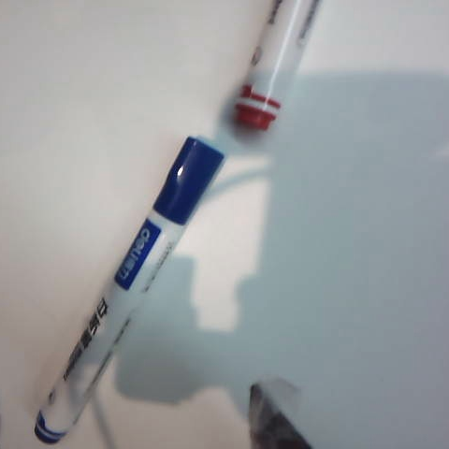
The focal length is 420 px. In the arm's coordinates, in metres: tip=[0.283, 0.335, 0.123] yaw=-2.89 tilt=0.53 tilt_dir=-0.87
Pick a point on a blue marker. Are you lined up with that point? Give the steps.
Blue marker: at (197, 164)
Going straight down, the gripper lands at: (195, 299)
Error right in the image ≈ 0.003 m
Error up in the image ≈ 0.055 m
Image right, in the arm's axes = (cos(yaw), sin(yaw)) = (cos(-2.89), sin(-2.89)) = (-0.969, -0.249)
Image up, in the arm's axes = (-sin(yaw), cos(yaw)) = (0.249, -0.969)
Move = error right * image right + error up * image up = 0.003 * (-0.969, -0.249) + 0.055 * (0.249, -0.969) = (0.011, -0.054) m
New position = tip + move = (0.283, 0.335) + (0.011, -0.054) = (0.294, 0.281) m
Length of the move = sqrt(0.011^2 + (-0.054)^2) = 0.055 m
Lined up (within 0.02 m)? 0.055 >= 0.02, so no
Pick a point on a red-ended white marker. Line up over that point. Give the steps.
Red-ended white marker: at (278, 51)
Going straight down, the gripper lands at: (195, 299)
Error right in the image ≈ 0.029 m
Error up in the image ≈ 0.093 m
Image right, in the arm's axes = (cos(yaw), sin(yaw)) = (cos(-2.89), sin(-2.89)) = (-0.969, -0.249)
Image up, in the arm's axes = (-sin(yaw), cos(yaw)) = (0.249, -0.969)
Move = error right * image right + error up * image up = 0.029 * (-0.969, -0.249) + 0.093 * (0.249, -0.969) = (-0.005, -0.097) m
New position = tip + move = (0.283, 0.335) + (-0.005, -0.097) = (0.278, 0.238) m
Length of the move = sqrt((-0.005)^2 + (-0.097)^2) = 0.097 m
Lined up already (within 0.02 m)? 0.097 >= 0.02, so no
